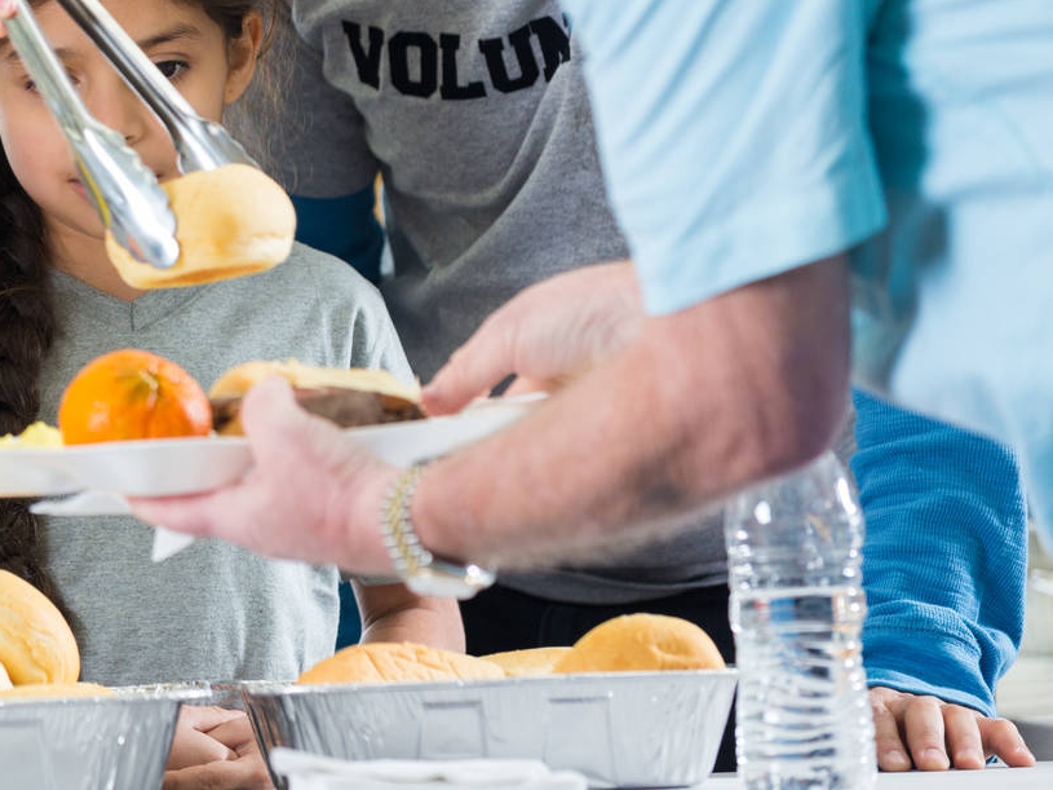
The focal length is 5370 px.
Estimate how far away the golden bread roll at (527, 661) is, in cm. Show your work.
Edges: (481, 660), (570, 653)
True size ≈ 5.2 cm
Size in the image = √((570 − 481)² + (660 − 653)²) = 89 px
Depth = focal length × true size ÷ size in the image = 5370 × 5.2 ÷ 89 = 313.8 cm
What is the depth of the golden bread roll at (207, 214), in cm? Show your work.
Edges: (106, 248), (294, 208)
True size ≈ 10.8 cm
Size in the image = √((294 − 106)² + (248 − 208)²) = 192 px
Depth = focal length × true size ÷ size in the image = 5370 × 10.8 ÷ 192 = 302.1 cm
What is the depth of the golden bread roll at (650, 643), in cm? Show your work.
Edges: (556, 666), (723, 662)
True size ≈ 9.6 cm
Size in the image = √((723 − 556)² + (666 − 662)²) = 167 px
Depth = focal length × true size ÷ size in the image = 5370 × 9.6 ÷ 167 = 308.7 cm
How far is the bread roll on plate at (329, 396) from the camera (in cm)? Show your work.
Edges: (209, 399), (417, 387)
True size ≈ 11.6 cm
Size in the image = √((417 − 209)² + (399 − 387)²) = 208 px
Depth = focal length × true size ÷ size in the image = 5370 × 11.6 ÷ 208 = 299.5 cm
